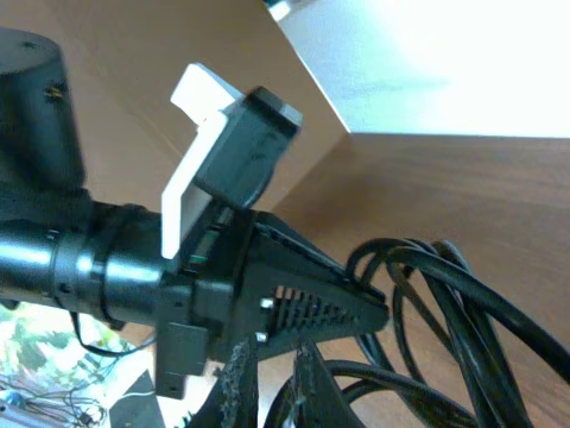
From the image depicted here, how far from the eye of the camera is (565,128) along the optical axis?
618 millimetres

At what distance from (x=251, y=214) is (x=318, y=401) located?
0.15 metres

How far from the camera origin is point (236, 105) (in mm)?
142

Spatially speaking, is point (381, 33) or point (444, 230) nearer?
point (444, 230)

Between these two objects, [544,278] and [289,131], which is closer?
[289,131]

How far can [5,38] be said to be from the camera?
15.7 cm

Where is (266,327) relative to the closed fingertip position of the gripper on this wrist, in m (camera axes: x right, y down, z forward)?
(-0.009, 0.021, 0.094)

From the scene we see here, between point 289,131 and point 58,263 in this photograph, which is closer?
point 289,131

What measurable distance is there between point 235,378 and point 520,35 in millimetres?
673

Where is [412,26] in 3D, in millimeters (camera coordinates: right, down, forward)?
(230, -337, 691)

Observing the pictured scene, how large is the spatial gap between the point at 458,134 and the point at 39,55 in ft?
2.65

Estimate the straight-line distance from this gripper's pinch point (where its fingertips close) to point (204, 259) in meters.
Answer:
0.07

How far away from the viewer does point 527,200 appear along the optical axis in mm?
581

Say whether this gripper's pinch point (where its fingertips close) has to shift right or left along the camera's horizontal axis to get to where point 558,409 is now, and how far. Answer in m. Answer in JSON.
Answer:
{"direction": "right", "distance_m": 0.271}

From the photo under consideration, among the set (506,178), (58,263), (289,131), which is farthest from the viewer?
(506,178)

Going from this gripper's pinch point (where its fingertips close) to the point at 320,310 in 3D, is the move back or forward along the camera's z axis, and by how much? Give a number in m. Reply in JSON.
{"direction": "forward", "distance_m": 0.100}

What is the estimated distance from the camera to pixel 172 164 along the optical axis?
92.3 cm

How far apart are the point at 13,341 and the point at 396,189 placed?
95.55 inches

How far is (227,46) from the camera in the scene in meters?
0.92

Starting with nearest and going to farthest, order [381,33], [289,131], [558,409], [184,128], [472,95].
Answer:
[289,131] → [558,409] → [472,95] → [381,33] → [184,128]

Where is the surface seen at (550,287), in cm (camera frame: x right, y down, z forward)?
(32.6, 9.0, 46.9)

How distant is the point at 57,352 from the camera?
2.33 m

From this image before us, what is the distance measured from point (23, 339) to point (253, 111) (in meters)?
2.70

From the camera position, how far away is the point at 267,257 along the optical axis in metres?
0.18

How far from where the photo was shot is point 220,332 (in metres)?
0.16

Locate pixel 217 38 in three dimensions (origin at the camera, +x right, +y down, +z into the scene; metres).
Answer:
(-0.159, -0.415, 0.909)

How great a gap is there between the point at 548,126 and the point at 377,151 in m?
0.38
